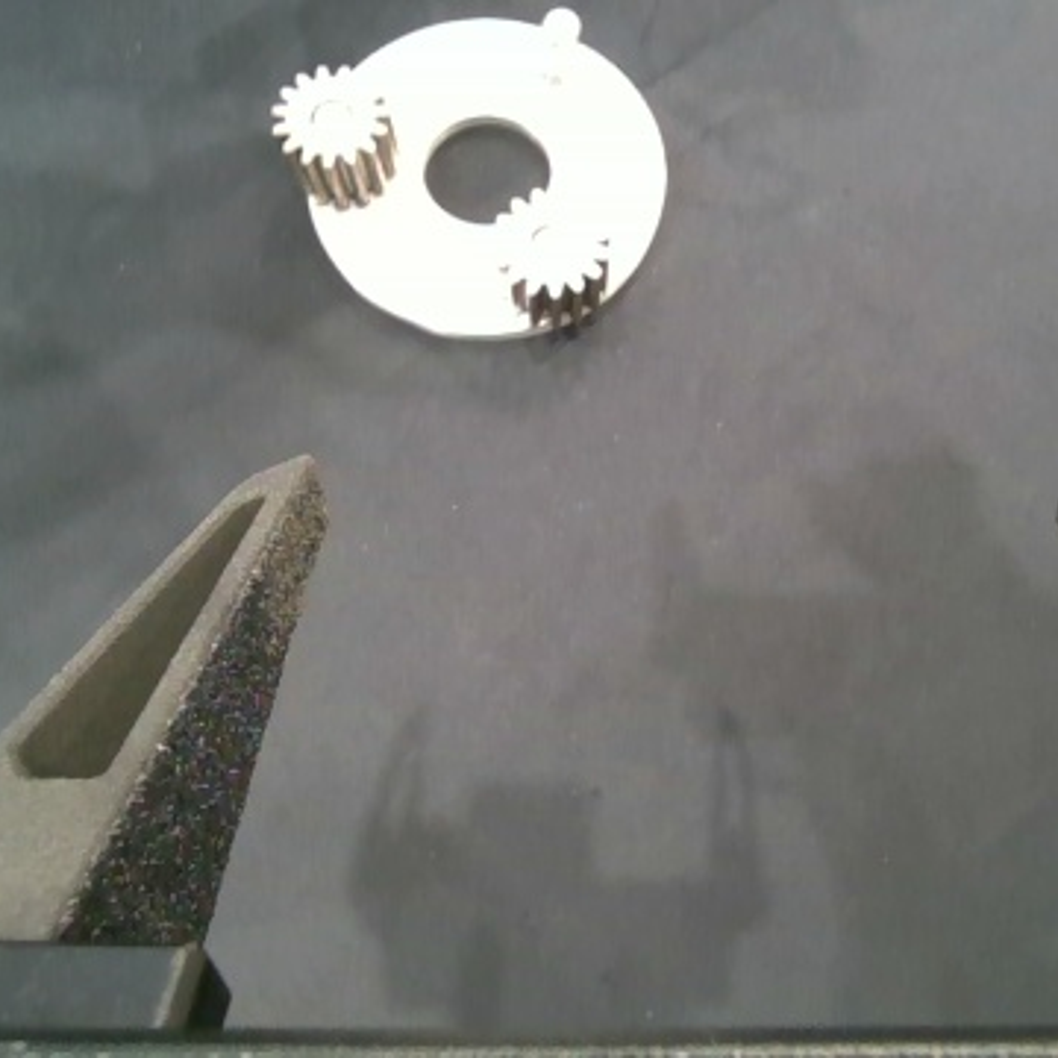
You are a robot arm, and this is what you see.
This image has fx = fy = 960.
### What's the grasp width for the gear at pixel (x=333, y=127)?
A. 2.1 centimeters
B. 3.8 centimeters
B

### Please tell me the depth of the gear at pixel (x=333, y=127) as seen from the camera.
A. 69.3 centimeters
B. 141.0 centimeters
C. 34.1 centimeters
C

